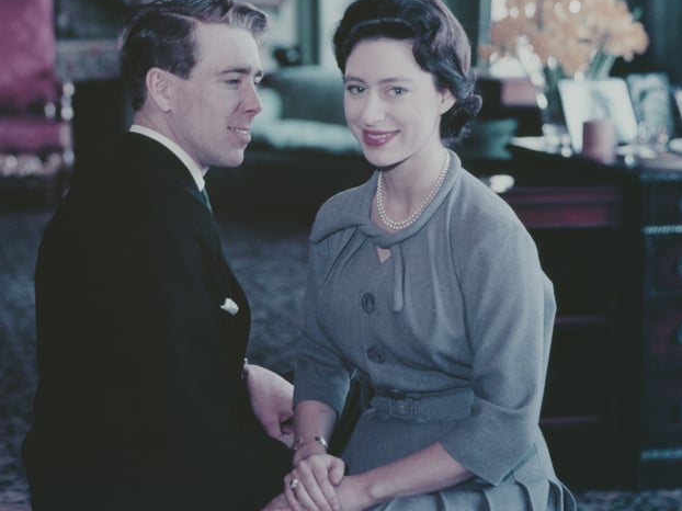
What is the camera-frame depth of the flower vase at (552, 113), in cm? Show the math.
Edge pixels: (548, 66), (552, 146)
Real size parallel to the image plane ≈ 23.9 cm
Size in pixels = √((552 − 548)² + (146 − 66)²) = 80 px
Focal length ≈ 1190 px
Distance = focal length × real size ÷ size in pixels = 1190 × 23.9 ÷ 80 = 355.5 cm
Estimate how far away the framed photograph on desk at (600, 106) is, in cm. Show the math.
Edge pixels: (566, 79), (580, 153)
Real size parallel to the image plane ≈ 22.4 cm
Size in pixels = √((580 − 566)² + (153 − 79)²) = 75 px
Distance = focal length × real size ÷ size in pixels = 1190 × 22.4 ÷ 75 = 355.4 cm
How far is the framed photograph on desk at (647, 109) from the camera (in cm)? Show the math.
Edge pixels: (646, 73), (661, 146)
Real size parallel to the image plane ≈ 22.1 cm
Size in pixels = √((661 − 646)² + (146 − 73)²) = 75 px
Distance = focal length × real size ÷ size in pixels = 1190 × 22.1 ÷ 75 = 350.7 cm
